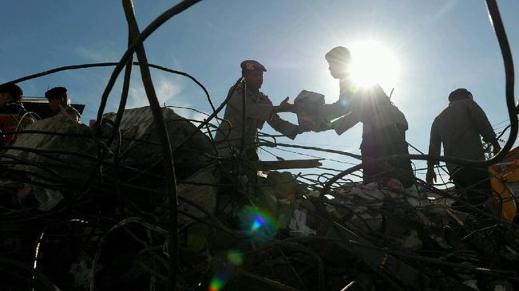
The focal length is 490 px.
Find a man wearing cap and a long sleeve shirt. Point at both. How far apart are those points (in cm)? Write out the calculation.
Man wearing cap: pixel (373, 121), depth ≈ 433.1 cm
Long sleeve shirt: pixel (362, 109), depth ≈ 441.1 cm
Difference in the image plane ≈ 13.3 cm
Depth difference = 441.1 - 433.1 = 8.0 cm
Distance = √(difference in the image plane² + depth difference²) = √(13.3² + 8.0²) = 15.5 cm
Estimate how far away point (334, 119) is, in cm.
450.4
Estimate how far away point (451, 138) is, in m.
4.654
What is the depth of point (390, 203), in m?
3.517
